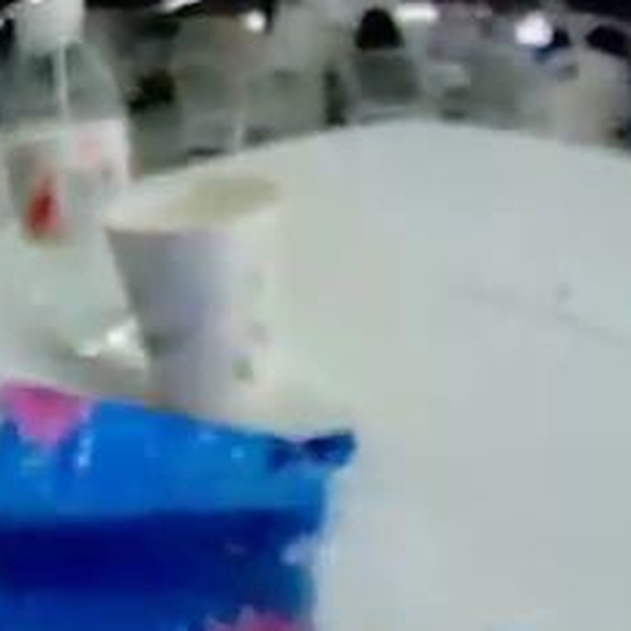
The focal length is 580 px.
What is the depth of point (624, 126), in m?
2.012
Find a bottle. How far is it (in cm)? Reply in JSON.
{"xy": [61, 104], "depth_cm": 20.8}
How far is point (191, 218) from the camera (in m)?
0.225
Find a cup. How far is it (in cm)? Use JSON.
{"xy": [194, 240], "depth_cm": 17.4}
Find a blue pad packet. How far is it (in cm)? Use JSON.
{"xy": [107, 548], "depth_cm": 14.1}
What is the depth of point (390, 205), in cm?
46.3
